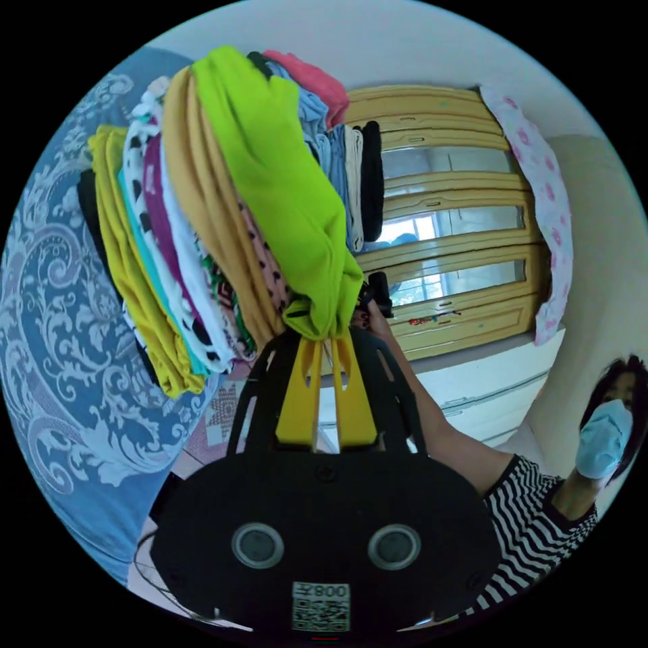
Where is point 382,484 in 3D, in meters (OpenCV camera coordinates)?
(0.016, 0.045, 0.042)

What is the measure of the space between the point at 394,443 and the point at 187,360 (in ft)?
0.68

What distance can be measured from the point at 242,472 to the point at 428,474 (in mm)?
57

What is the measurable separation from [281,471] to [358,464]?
0.02 m

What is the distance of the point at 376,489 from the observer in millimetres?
42

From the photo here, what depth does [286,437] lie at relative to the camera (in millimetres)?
62

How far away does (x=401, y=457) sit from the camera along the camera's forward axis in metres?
0.05

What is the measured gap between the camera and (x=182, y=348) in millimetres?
163

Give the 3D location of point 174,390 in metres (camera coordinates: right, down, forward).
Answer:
(-0.170, 0.068, 0.164)

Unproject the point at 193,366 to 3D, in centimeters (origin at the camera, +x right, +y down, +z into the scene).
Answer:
(-14.6, 4.0, 17.5)

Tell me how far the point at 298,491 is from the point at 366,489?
0.02 metres

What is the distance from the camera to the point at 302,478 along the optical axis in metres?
0.04

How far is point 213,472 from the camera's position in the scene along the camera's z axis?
0.04m

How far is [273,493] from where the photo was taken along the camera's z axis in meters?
0.04

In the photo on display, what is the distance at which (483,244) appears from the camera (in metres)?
0.85

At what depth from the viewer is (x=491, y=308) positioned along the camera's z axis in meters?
1.03

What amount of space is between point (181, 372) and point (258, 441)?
17.5 centimetres
